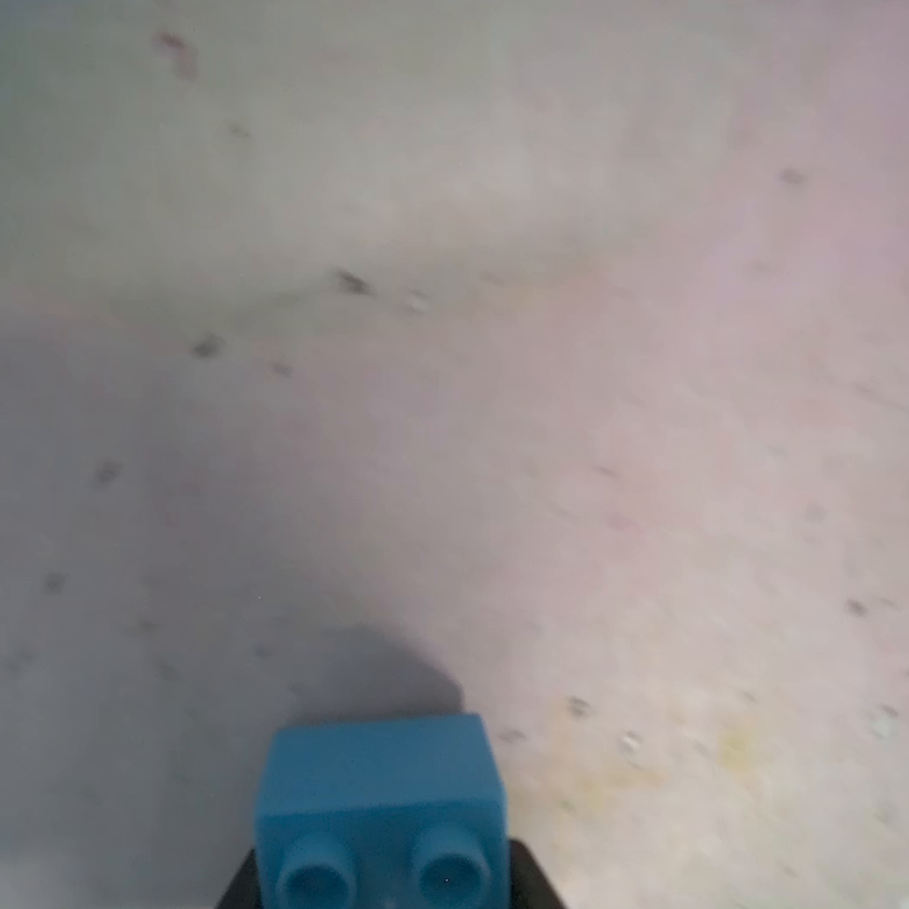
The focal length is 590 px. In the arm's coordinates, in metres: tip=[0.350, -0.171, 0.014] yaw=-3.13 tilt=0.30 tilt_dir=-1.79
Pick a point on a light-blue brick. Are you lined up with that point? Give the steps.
Light-blue brick: pixel (384, 816)
Spot straight below the gripper: (388, 849)
Gap right in the image: about -0.002 m
Gap up in the image: about 0.019 m
Image right, in the arm's axes = (cos(yaw), sin(yaw)) = (cos(-3.13), sin(-3.13)) = (-1.000, -0.012)
Image up, in the arm's axes = (-sin(yaw), cos(yaw)) = (0.012, -1.000)
Move = gap right * image right + gap up * image up = -0.002 * (-1.000, -0.012) + 0.019 * (0.012, -1.000) = (0.002, -0.019) m
New position = tip + move = (0.350, -0.171) + (0.002, -0.019) = (0.352, -0.190) m
Length of the move = sqrt(0.002^2 + (-0.019)^2) = 0.019 m
Lined up (within 0.02 m)? 0.019 < 0.02, so yes
